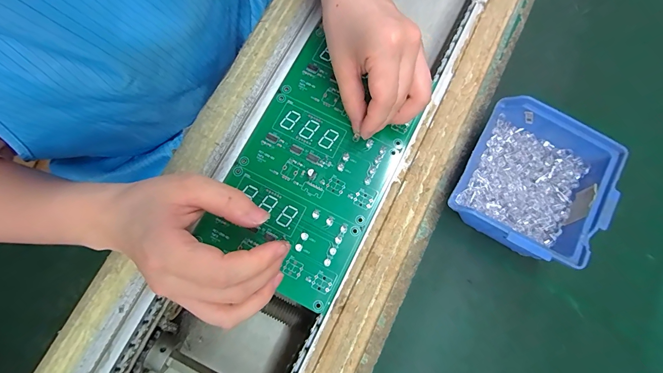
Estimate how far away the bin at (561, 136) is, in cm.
25.2
